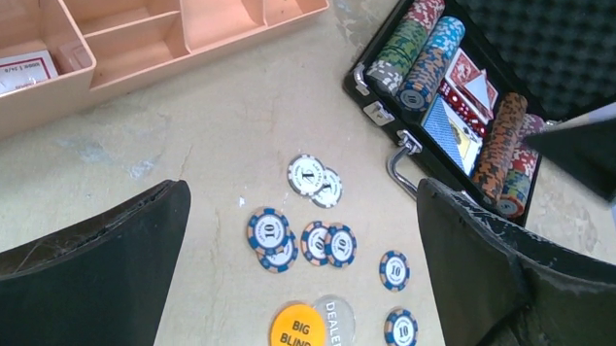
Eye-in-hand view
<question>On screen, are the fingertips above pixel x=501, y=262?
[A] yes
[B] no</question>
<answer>A</answer>
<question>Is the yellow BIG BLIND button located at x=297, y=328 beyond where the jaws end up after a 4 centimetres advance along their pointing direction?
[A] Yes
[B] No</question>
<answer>B</answer>
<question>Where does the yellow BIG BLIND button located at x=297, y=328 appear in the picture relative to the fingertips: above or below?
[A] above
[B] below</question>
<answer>B</answer>
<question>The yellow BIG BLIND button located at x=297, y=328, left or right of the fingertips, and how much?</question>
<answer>Left: 13 millimetres.</answer>
